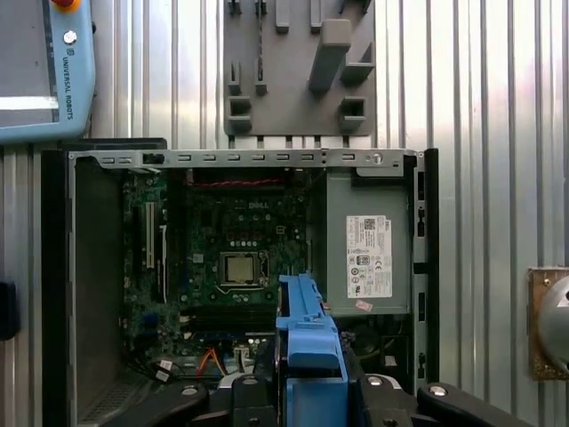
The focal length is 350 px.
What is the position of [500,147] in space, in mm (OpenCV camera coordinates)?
(308, -100, 496)

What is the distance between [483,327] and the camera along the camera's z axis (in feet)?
1.62

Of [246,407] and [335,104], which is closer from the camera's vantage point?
[246,407]

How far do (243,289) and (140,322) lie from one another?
143 mm

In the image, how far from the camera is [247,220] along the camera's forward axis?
47.0 cm

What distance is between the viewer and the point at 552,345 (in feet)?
1.54

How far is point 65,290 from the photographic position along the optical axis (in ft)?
1.03

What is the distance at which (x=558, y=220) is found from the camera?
0.50 meters

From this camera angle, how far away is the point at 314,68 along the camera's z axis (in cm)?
41.9

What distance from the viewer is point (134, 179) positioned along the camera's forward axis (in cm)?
46.6

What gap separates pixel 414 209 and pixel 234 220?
0.778ft

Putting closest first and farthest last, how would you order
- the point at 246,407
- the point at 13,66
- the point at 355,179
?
the point at 246,407 < the point at 355,179 < the point at 13,66

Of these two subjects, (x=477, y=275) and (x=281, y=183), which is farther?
(x=477, y=275)

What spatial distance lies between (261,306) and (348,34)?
0.34 m

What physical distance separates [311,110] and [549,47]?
0.36 m

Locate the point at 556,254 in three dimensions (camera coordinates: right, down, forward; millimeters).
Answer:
(389, 53, 497)

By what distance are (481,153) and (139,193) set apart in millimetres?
478

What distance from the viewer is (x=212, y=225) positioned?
0.47 metres

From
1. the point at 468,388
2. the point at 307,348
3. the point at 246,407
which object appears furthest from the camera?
the point at 468,388

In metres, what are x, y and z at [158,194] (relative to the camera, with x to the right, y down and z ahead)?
(-0.168, -0.031, 0.467)

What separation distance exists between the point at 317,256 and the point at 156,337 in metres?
0.24

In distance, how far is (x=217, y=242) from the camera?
46.8cm

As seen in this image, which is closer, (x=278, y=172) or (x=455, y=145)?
(x=278, y=172)
